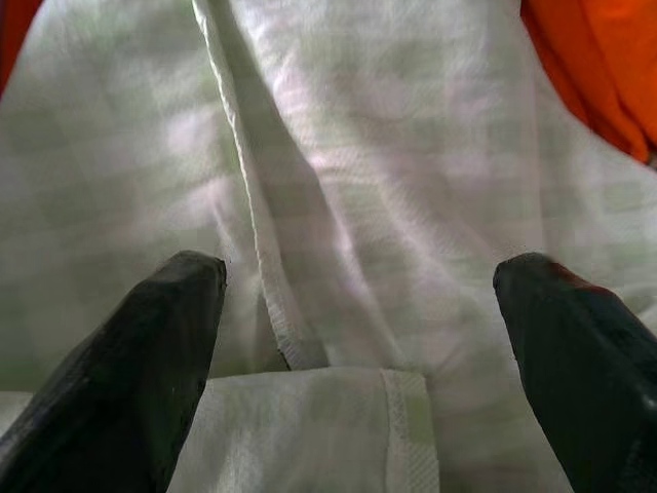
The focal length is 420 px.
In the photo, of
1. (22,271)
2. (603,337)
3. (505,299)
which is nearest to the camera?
(603,337)

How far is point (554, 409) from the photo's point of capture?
75mm

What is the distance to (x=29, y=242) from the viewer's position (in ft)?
0.415

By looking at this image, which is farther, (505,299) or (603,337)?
(505,299)

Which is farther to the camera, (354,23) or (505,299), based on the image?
(354,23)

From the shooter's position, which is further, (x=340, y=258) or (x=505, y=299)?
(x=340, y=258)

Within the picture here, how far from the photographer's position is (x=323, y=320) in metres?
0.145

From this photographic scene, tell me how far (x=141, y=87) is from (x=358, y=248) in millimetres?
89

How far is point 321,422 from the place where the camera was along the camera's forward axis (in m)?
0.130

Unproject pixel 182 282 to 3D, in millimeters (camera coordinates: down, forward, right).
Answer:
(8, 78, -28)

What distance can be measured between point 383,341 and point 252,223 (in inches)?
2.41

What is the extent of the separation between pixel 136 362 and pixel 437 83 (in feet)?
0.436

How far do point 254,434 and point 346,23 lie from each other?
0.439 ft

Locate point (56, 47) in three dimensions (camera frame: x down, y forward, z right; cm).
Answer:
(-5.9, 12.6, -8.3)

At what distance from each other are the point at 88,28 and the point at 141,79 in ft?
0.064

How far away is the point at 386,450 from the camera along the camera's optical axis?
0.134 m

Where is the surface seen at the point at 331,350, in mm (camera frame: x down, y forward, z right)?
(38, 143, 0)

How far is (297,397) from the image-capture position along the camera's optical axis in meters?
0.129

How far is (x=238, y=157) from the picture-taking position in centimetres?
14.0

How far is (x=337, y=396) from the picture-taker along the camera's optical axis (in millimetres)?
135

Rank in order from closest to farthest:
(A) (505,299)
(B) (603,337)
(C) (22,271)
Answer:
(B) (603,337) < (A) (505,299) < (C) (22,271)

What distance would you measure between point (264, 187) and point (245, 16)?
0.185ft

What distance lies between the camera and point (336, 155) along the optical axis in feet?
0.465
